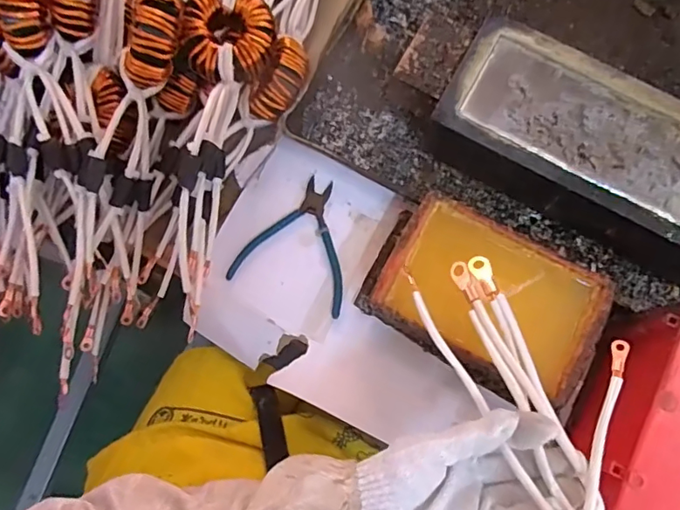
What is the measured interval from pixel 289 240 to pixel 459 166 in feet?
0.673

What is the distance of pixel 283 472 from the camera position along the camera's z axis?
1.196ft

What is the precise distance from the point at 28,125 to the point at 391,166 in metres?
0.363

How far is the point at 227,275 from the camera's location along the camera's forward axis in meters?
0.553

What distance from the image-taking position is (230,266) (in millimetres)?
556

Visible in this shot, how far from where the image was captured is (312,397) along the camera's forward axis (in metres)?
0.528

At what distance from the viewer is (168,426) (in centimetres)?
53.2

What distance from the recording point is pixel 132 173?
0.513m

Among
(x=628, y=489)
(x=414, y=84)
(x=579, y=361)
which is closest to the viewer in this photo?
(x=628, y=489)

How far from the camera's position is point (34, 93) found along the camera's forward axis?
1.647 feet

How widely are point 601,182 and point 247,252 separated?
1.172 ft

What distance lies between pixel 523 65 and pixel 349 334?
322mm

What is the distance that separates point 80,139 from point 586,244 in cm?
52.1

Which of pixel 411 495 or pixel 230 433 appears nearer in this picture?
pixel 411 495

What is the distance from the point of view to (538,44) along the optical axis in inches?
21.51

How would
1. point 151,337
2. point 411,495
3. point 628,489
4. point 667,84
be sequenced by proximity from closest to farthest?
point 411,495 < point 628,489 < point 667,84 < point 151,337

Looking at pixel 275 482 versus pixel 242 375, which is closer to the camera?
pixel 275 482

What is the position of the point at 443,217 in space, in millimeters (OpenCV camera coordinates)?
(99, -35, 517)

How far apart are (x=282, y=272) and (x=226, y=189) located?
114mm

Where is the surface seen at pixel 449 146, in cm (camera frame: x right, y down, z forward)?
(12.0, -11.8, 59.0)

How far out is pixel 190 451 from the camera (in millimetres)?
511

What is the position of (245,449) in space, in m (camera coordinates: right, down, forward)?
(-0.094, 0.194, 0.518)

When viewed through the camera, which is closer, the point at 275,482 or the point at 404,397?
the point at 275,482
